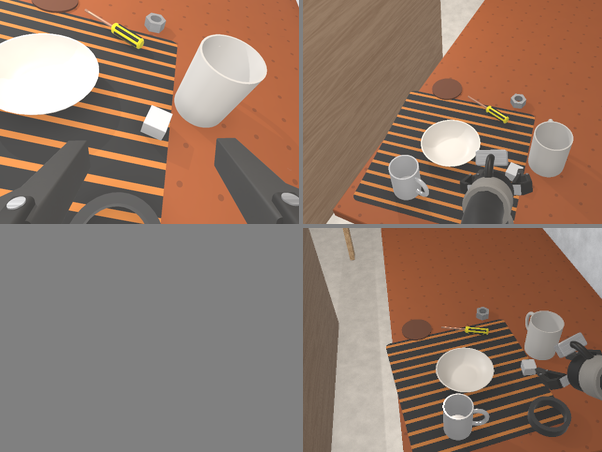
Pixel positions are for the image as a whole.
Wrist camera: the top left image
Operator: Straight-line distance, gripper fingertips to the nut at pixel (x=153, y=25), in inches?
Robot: 14.3
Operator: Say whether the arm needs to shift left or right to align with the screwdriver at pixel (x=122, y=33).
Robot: left
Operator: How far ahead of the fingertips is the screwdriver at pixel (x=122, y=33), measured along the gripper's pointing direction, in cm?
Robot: 30.2
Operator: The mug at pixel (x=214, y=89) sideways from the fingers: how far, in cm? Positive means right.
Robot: 7.8
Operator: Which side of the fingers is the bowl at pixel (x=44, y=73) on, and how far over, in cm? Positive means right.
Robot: -16.3
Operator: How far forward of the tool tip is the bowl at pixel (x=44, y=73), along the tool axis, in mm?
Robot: 210
